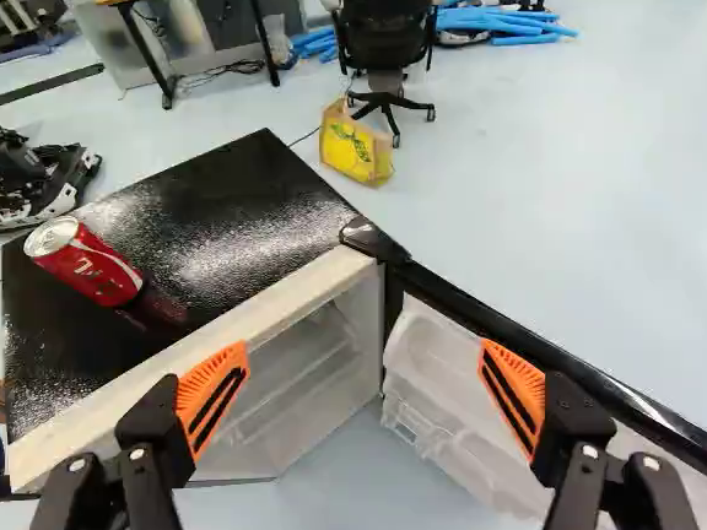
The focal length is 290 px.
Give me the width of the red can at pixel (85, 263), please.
2.3in.
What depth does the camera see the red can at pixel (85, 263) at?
11.9in.
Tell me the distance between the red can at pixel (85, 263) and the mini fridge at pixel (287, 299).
8.3in.
